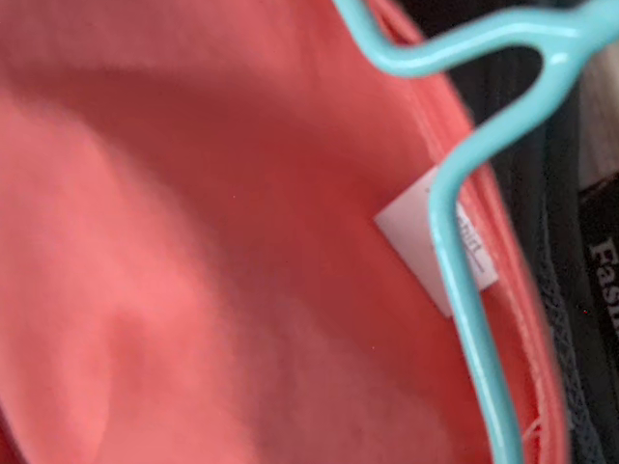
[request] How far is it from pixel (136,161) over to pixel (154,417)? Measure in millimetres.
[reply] 31
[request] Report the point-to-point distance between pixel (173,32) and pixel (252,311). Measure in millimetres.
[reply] 37
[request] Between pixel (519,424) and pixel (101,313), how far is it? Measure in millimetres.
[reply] 58
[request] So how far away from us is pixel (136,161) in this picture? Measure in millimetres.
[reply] 93
